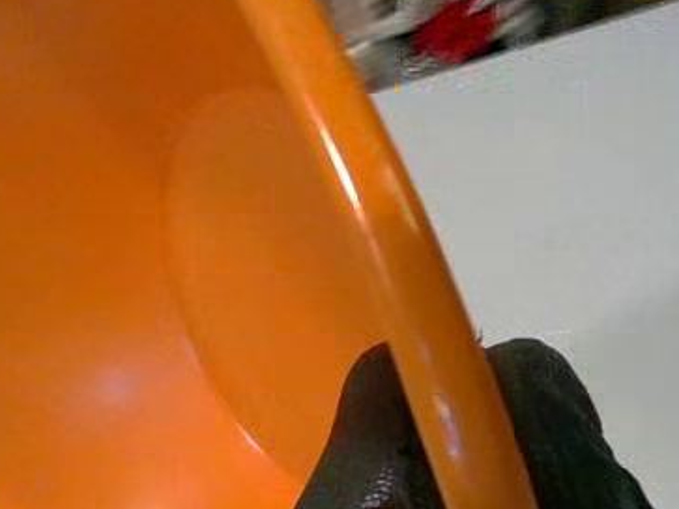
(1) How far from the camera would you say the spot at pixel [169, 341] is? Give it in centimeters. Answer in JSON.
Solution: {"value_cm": 17.9}
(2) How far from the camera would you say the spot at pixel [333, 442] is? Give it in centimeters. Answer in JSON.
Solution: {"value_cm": 7.3}
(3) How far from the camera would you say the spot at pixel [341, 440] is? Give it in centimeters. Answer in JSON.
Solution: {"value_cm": 7.2}
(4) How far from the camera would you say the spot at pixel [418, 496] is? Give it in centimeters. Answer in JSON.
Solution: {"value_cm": 6.3}
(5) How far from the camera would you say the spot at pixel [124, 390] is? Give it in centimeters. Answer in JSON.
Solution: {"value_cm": 18.3}
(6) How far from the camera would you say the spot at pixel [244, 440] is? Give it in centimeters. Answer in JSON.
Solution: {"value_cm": 17.6}
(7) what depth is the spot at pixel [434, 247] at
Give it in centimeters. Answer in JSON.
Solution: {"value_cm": 6.2}
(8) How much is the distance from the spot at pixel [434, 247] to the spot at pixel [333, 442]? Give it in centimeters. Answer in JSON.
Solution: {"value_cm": 2.3}
